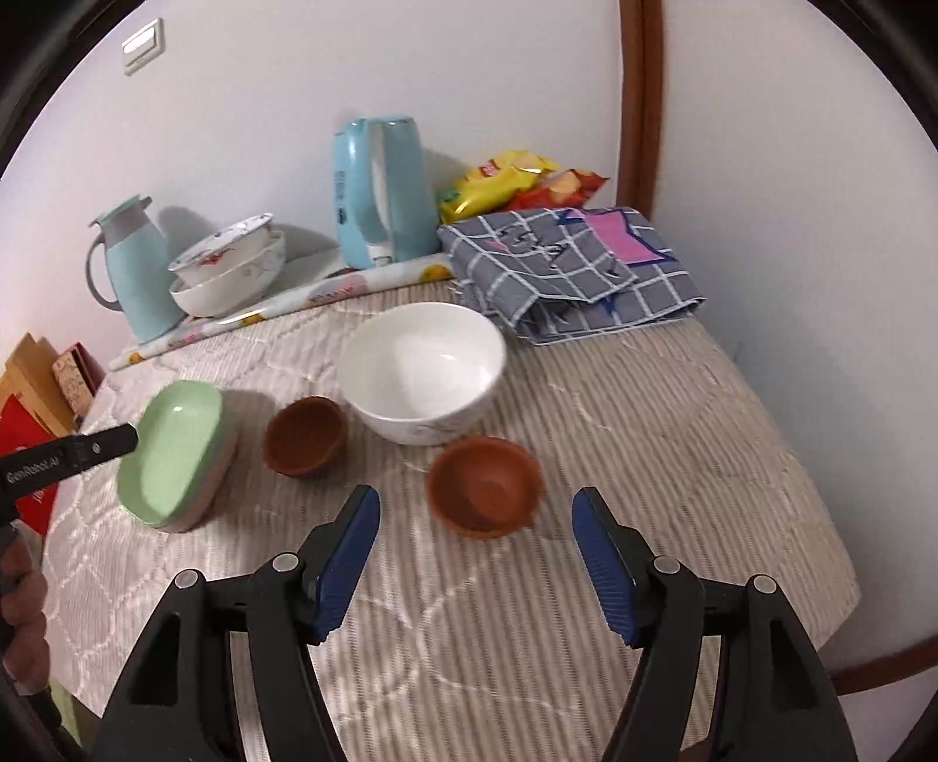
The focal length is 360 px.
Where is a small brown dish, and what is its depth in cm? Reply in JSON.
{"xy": [483, 482], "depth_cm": 23.5}
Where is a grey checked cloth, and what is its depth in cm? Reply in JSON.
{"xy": [558, 274], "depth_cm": 36.0}
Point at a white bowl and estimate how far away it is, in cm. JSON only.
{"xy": [421, 368], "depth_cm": 29.6}
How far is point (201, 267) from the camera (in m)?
0.340
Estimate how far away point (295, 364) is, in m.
0.343
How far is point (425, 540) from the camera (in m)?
0.221
